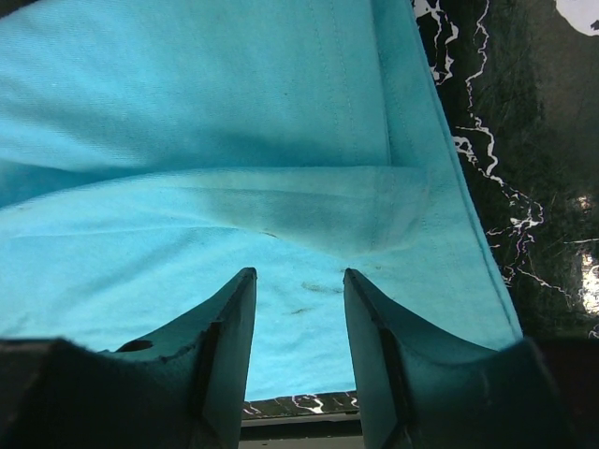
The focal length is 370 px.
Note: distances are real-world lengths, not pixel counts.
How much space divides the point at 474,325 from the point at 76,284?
24.5 cm

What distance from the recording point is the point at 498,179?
0.150 meters

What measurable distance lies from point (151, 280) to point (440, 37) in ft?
0.636

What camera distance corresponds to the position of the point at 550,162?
142mm

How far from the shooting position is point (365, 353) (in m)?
0.102

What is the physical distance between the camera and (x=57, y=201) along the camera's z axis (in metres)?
0.179

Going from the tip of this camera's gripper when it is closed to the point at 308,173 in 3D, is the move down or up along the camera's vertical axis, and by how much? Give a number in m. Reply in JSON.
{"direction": "up", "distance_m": 0.042}

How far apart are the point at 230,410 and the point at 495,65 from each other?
0.137m

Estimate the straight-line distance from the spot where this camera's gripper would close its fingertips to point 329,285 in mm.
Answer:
57

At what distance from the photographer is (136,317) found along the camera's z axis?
0.249 meters

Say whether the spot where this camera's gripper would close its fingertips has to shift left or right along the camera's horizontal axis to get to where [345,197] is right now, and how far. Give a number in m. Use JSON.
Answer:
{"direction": "right", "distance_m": 0.020}

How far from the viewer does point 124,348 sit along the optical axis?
2.91 inches

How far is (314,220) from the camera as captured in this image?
167 millimetres

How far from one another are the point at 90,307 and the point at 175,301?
6.6 cm

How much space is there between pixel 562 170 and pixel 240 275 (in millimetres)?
133

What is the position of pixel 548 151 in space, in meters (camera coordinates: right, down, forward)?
(0.095, -0.030, 0.140)

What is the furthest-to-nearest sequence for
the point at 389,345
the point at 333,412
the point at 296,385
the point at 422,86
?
1. the point at 333,412
2. the point at 296,385
3. the point at 422,86
4. the point at 389,345

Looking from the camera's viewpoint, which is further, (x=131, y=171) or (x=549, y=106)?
(x=131, y=171)

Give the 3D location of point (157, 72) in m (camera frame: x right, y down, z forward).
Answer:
(-0.056, -0.060, 0.139)

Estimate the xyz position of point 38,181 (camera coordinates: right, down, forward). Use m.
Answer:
(-0.129, -0.023, 0.176)

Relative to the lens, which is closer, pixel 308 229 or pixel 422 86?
pixel 422 86

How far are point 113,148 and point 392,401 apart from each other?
0.486 ft

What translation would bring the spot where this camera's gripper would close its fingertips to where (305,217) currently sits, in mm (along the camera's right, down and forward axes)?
(3, -24, 17)

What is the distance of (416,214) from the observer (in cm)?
16.1

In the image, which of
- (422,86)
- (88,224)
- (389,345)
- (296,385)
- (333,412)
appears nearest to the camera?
(389,345)

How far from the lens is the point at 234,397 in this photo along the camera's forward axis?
0.103 m

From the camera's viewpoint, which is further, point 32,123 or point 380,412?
point 32,123
